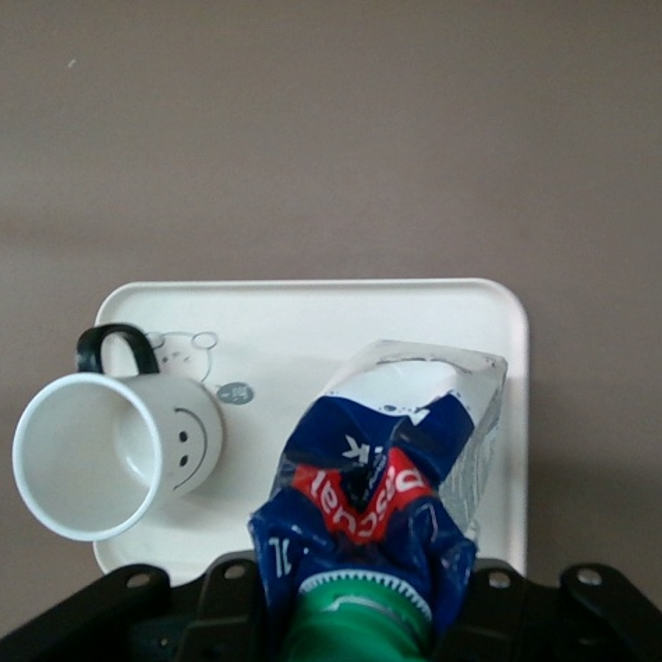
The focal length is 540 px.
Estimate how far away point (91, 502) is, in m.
0.338
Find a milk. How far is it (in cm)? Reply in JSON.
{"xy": [375, 488], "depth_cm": 12.0}
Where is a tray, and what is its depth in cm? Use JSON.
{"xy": [368, 310], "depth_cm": 37.2}
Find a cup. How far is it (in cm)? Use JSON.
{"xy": [110, 449], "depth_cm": 38.1}
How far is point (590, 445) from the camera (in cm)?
35.2
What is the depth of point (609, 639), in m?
0.094
